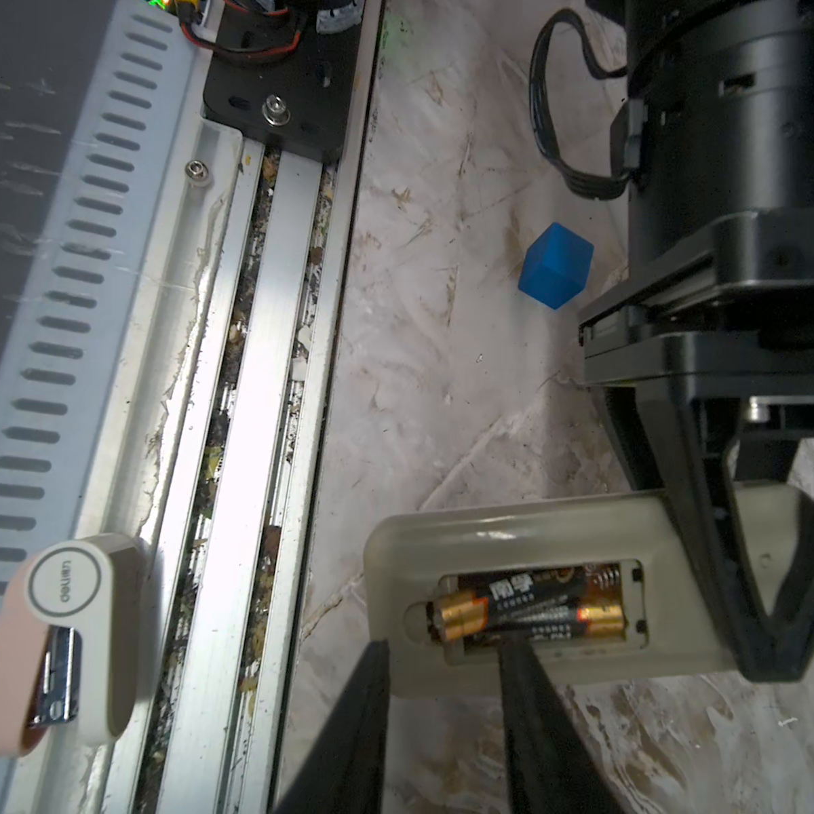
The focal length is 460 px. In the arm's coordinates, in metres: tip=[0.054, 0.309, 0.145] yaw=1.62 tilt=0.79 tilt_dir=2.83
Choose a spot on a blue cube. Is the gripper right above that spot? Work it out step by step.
Blue cube: pixel (555, 269)
Going straight down, the gripper lands at: (398, 630)
Error right in the image ≈ 0.104 m
Error up in the image ≈ 0.159 m
Image right, in the arm's axes = (cos(yaw), sin(yaw)) = (cos(1.62), sin(1.62)) = (-0.049, 0.999)
Image up, in the arm's axes = (-sin(yaw), cos(yaw)) = (-0.999, -0.049)
Move = error right · image right + error up · image up = 0.104 · (-0.049, 0.999) + 0.159 · (-0.999, -0.049) = (-0.164, 0.096) m
Goal = tip + move = (0.054, 0.309) + (-0.164, 0.096) = (-0.110, 0.405) m
Length of the move = √((-0.164)² + 0.096²) = 0.190 m
Lined up (within 0.02 m)? 0.190 ≥ 0.02, so no
